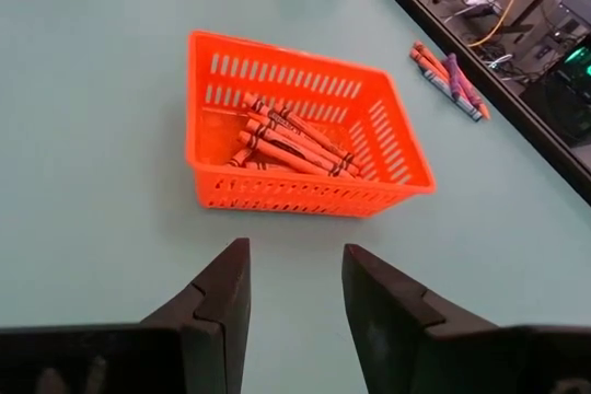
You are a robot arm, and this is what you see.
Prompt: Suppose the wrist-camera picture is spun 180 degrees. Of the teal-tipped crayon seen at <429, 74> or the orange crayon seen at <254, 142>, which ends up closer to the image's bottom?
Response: the teal-tipped crayon

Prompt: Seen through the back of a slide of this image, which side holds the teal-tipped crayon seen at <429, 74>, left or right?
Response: left

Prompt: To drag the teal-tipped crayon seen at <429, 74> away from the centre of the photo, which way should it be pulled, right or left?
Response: right

